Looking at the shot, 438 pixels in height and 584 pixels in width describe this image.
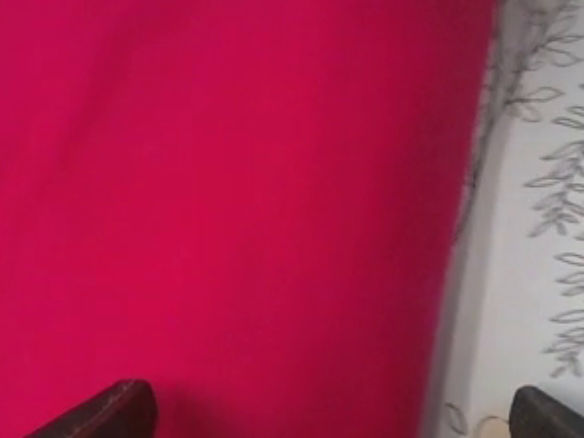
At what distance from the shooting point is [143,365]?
6.42 inches

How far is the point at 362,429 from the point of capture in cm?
14.5

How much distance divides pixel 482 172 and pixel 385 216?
0.94 inches

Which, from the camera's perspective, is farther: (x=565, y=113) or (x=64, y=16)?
(x=64, y=16)

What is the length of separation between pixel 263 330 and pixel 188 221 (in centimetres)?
2.9

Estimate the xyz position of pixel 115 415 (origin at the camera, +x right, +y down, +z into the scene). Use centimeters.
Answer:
(-2.9, 3.2, 12.4)

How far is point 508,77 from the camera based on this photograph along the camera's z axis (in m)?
0.154

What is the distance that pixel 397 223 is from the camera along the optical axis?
0.478 ft

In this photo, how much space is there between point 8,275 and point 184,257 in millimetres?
48

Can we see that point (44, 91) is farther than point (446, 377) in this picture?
Yes

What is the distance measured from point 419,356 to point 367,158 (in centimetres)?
3.9

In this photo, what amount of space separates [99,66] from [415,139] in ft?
0.243

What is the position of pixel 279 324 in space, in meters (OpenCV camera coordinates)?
(-0.002, 0.020, 0.149)

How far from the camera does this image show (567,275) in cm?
14.6

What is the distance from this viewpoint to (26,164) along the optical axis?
7.15 inches

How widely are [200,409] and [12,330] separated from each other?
0.053m

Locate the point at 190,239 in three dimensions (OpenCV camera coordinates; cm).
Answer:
(-2.1, 0.5, 16.1)

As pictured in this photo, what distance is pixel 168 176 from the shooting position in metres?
0.166

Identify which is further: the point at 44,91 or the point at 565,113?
the point at 44,91

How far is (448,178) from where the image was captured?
0.485 feet

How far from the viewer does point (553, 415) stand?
11.8 centimetres
